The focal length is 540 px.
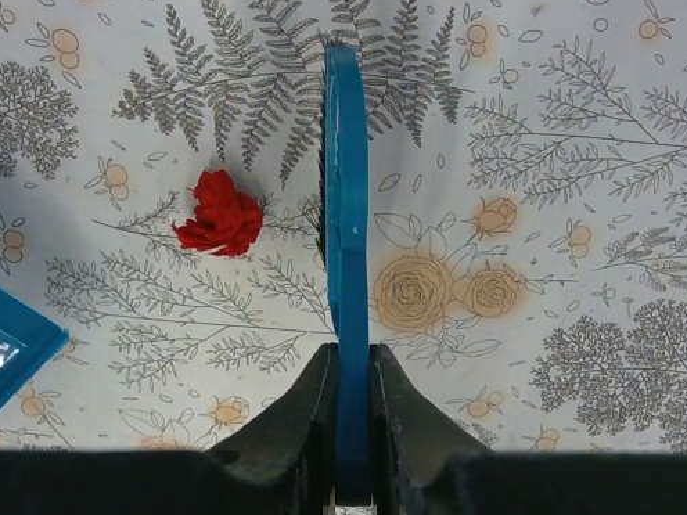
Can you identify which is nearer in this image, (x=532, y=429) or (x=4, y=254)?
(x=4, y=254)

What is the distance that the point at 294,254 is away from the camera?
27.0 cm

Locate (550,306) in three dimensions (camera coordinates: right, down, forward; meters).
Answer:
(0.108, 0.026, 0.279)

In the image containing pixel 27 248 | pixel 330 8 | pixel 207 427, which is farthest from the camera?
pixel 207 427

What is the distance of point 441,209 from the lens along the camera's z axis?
266 mm

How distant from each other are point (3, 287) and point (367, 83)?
0.204 meters

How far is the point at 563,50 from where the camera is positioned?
0.816ft

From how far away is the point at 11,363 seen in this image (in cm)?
21.8

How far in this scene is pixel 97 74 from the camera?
0.248 meters

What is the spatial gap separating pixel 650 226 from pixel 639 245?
0.011m

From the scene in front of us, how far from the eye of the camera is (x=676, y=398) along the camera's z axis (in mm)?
294

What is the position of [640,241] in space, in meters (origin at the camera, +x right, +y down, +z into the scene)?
(0.151, -0.008, 0.271)

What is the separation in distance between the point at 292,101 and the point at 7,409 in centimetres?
22.2

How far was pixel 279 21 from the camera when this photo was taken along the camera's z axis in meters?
0.244

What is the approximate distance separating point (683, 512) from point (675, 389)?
0.316 metres

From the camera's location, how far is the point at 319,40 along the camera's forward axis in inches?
9.69

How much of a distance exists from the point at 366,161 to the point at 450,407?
0.186 metres

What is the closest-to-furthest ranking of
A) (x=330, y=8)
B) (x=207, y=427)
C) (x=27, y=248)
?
1. (x=330, y=8)
2. (x=27, y=248)
3. (x=207, y=427)

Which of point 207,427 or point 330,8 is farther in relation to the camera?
point 207,427

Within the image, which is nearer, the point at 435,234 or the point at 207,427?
the point at 435,234

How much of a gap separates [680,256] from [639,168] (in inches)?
2.11

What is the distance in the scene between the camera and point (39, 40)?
0.801ft

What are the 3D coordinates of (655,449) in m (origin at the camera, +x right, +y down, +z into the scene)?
(0.182, 0.111, 0.302)
